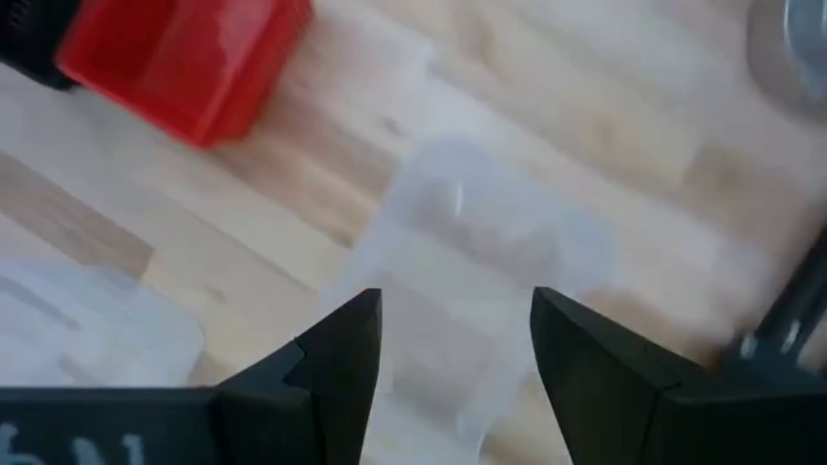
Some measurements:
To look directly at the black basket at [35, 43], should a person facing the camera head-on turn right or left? right
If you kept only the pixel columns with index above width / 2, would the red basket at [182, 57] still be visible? no
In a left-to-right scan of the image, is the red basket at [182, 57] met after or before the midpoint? before
